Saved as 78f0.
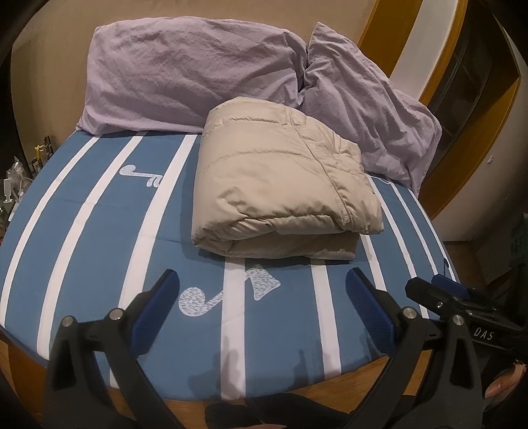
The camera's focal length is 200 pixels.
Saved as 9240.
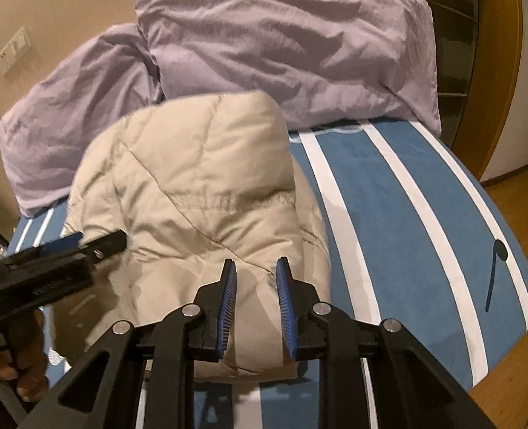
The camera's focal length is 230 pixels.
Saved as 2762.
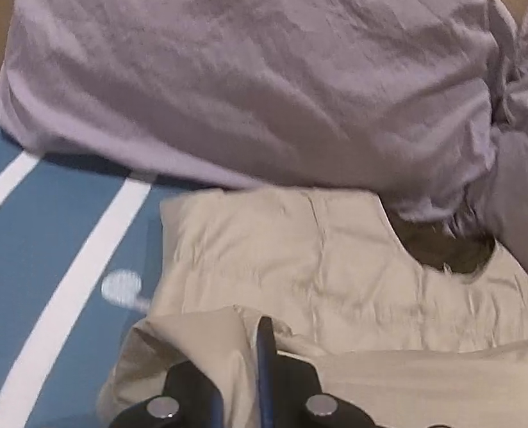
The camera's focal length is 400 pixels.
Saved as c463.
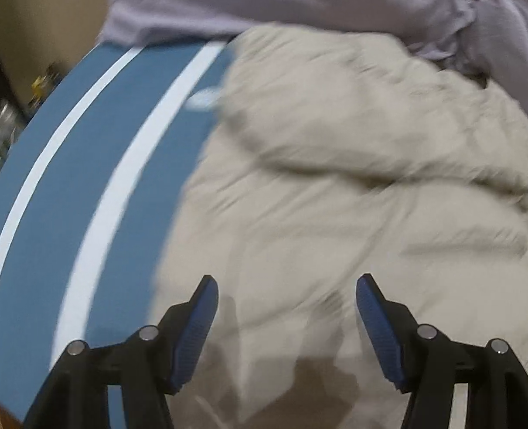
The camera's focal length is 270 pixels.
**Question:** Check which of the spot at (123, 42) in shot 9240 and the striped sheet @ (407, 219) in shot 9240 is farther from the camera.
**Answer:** The spot at (123, 42) in shot 9240.

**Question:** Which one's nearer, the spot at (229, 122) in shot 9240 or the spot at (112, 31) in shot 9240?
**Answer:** The spot at (229, 122) in shot 9240.

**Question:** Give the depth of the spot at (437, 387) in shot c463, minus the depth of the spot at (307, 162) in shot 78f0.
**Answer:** -213mm.

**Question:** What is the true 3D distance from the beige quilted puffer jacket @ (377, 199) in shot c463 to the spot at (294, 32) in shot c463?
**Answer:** 195mm.

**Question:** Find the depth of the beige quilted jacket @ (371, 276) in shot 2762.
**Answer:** 322mm.

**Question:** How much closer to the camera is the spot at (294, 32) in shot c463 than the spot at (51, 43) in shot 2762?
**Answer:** 109mm.

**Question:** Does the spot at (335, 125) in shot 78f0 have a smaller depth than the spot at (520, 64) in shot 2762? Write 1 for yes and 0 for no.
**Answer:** 0

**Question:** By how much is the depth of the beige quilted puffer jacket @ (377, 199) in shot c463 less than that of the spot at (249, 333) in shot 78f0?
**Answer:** 36mm.

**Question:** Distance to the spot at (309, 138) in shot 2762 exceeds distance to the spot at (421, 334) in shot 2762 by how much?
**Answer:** 111mm.

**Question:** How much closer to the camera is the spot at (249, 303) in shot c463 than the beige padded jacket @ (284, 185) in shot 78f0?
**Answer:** 81mm.

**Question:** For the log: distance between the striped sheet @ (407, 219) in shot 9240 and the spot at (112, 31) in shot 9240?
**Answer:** 636mm.

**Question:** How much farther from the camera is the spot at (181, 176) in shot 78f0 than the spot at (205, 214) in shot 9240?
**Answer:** 213mm.

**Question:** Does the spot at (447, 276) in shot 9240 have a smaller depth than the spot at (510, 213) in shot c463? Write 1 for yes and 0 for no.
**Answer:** 0

